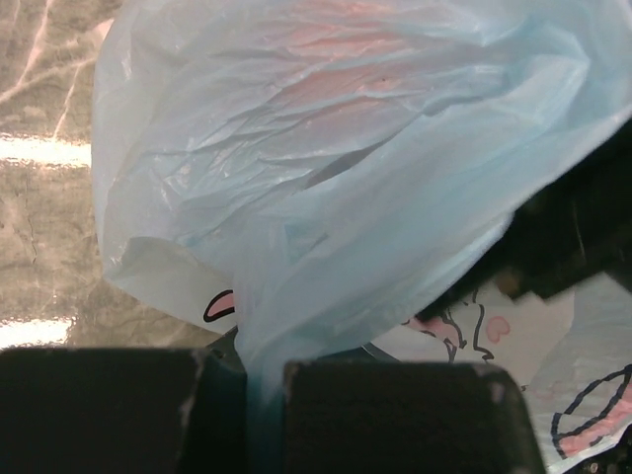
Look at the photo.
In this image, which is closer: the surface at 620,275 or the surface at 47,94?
the surface at 620,275
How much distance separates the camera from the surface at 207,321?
0.216 m
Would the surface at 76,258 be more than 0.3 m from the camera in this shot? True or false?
false
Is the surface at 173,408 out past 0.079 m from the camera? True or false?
false
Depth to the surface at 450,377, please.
0.032 m
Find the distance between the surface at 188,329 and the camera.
0.225 m
